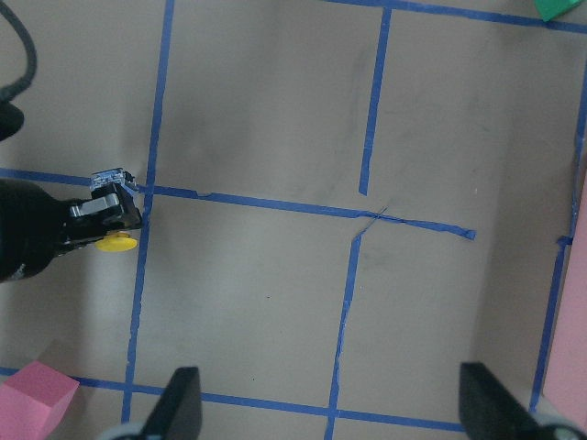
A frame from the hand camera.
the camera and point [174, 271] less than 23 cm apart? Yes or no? No
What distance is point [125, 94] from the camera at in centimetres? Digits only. 48.1
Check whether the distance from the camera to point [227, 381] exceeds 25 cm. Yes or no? Yes
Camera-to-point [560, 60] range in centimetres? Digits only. 47.5
